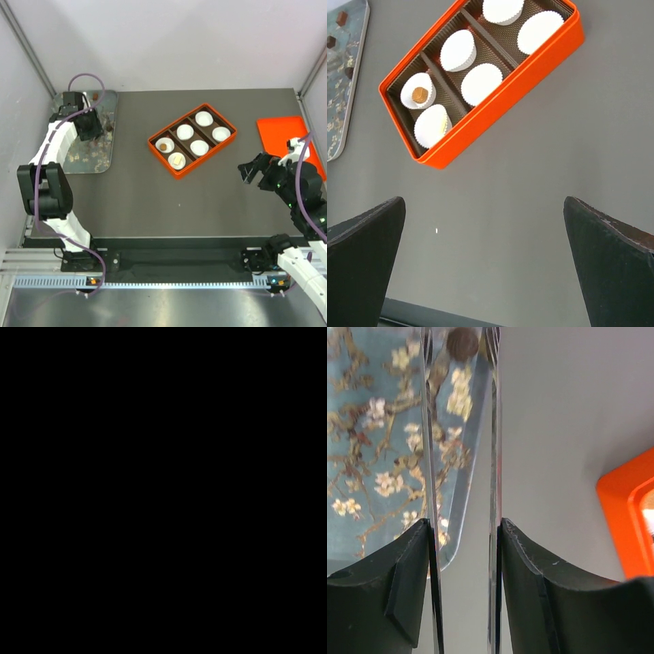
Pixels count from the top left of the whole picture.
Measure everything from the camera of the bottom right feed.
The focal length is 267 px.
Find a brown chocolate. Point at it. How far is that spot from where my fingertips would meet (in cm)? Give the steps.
Where the fingertips would meet: at (464, 525), depth: about 14.9 cm
Brown chocolate: at (463, 342), depth: about 22.7 cm
Ahead = object depth - fingertip depth = 22.7 - 14.9 = 7.8 cm
Right of the fingertips: about -0.1 cm
Down from the fingertips: about -14.7 cm
Total distance = sqrt(ahead^2 + right^2 + down^2) = sqrt(7.8^2 + (-0.1)^2 + (-14.7)^2) = 16.6 cm
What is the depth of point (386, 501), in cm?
25.2
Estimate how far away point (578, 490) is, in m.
0.295
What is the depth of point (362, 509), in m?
0.250
